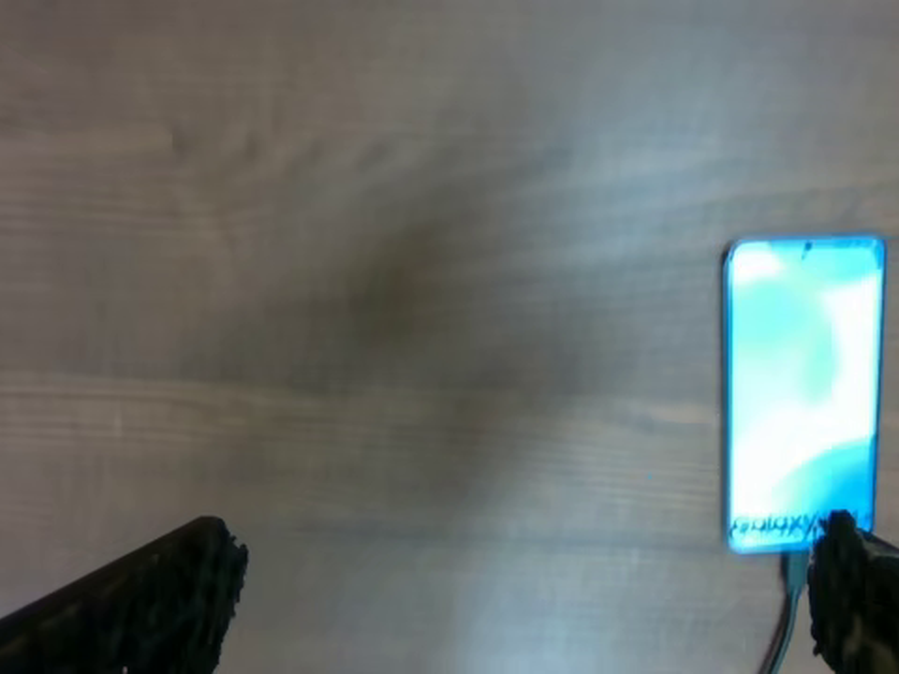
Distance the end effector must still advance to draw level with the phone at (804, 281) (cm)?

19.9 centimetres

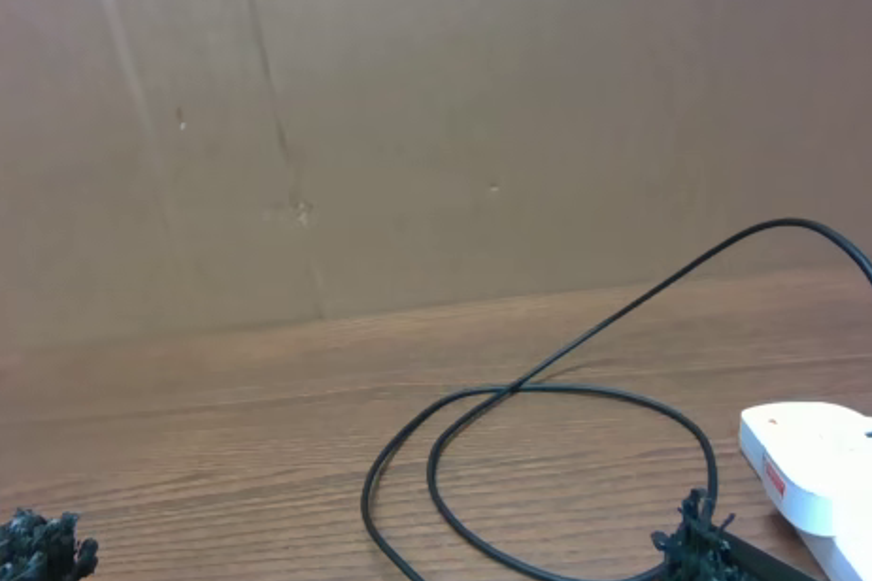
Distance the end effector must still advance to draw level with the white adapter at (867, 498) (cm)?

13.5 centimetres

